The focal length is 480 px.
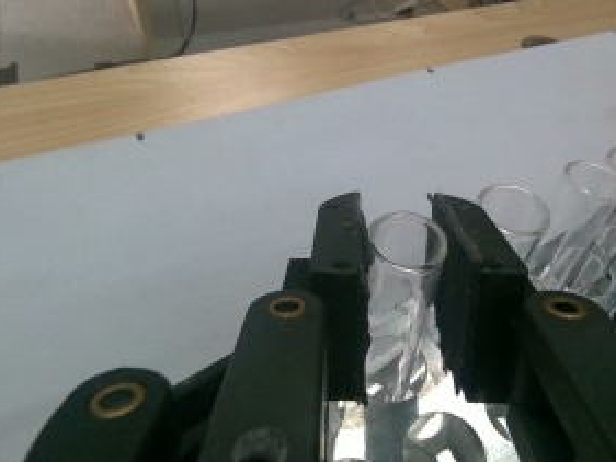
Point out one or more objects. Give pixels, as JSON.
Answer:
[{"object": "glass test tube", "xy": [406, 283]}]

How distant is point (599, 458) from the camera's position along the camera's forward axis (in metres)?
0.05

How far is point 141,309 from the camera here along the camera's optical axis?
206 millimetres

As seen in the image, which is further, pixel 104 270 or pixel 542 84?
pixel 542 84

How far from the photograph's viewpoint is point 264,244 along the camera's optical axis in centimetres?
23.1

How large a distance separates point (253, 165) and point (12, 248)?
11.9 centimetres

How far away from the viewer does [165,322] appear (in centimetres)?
20.3

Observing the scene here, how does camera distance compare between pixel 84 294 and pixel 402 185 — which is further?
pixel 402 185

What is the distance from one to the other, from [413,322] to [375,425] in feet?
0.07

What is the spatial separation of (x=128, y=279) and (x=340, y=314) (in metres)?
0.16

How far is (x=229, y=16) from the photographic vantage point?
1701 millimetres

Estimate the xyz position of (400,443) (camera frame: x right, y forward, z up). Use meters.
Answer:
(0.017, 0.088, -0.040)

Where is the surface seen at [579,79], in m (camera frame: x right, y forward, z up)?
(0.205, 0.340, 0.114)

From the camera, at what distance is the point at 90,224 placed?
234 mm

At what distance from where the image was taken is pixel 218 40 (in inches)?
62.64

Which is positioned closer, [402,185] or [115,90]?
[402,185]

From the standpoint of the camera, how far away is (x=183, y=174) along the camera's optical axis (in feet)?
0.85

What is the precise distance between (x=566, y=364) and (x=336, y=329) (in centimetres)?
3.7
